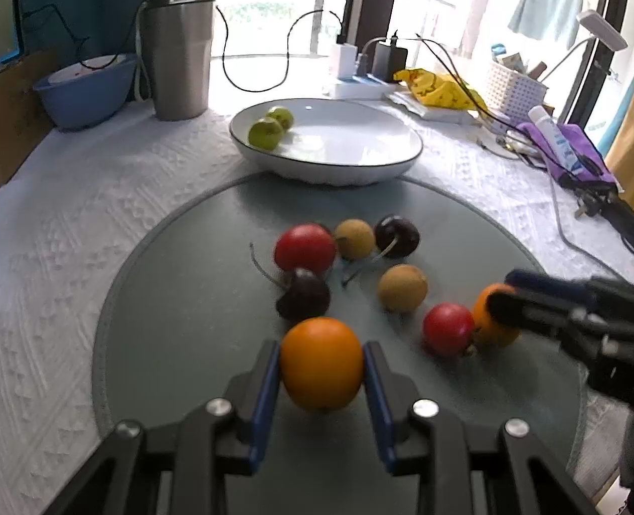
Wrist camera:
closer to camera (point (x=233, y=53) vs point (x=399, y=352)) - point (x=399, y=352)
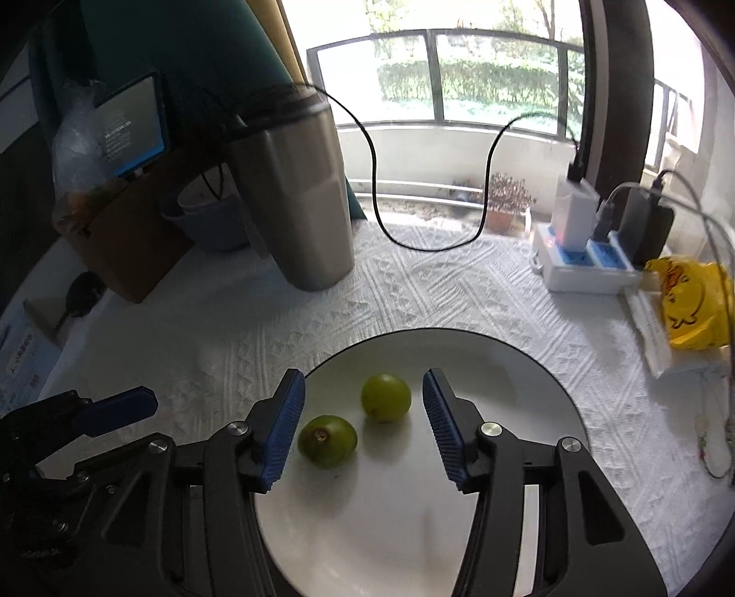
closer to camera (point (x=426, y=436) vs point (x=530, y=153)) - point (x=426, y=436)
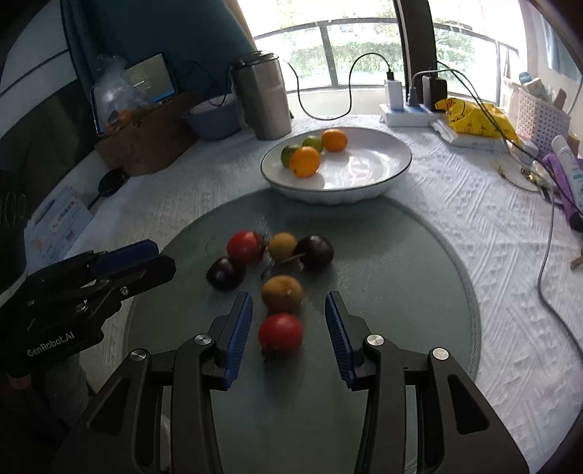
closer to camera (point (x=250, y=239) vs point (x=200, y=254)) - point (x=250, y=239)
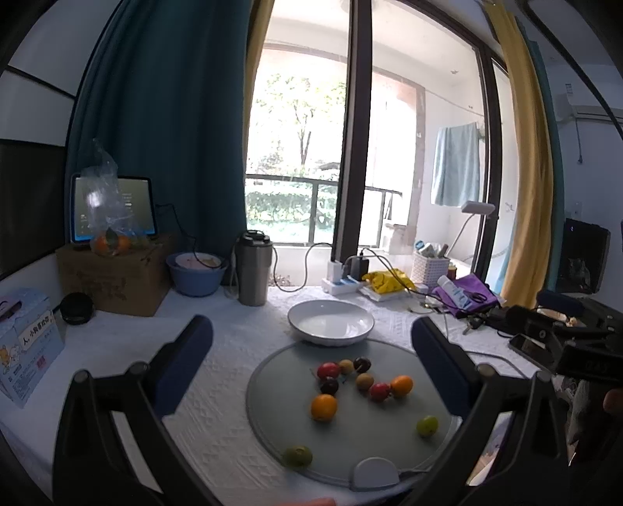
closer to camera (point (x=130, y=141) vs point (x=281, y=403)) - point (x=281, y=403)
